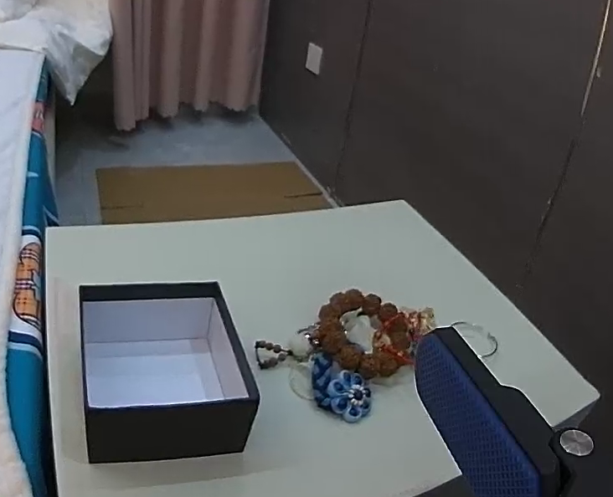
The camera is separated from the spot at pixel (253, 48) by 184.9 centimetres.
From where the picture was taken, the spot at pixel (246, 181) is about 160.9 centimetres away.
The distance from the camera to the spot at pixel (414, 217) comes out to 63.5 centimetres.
The image puts the spot at pixel (98, 397) at a depth of 33.3 centimetres.
The spot at pixel (67, 118) lies at roughly 173.3 centimetres from the camera.
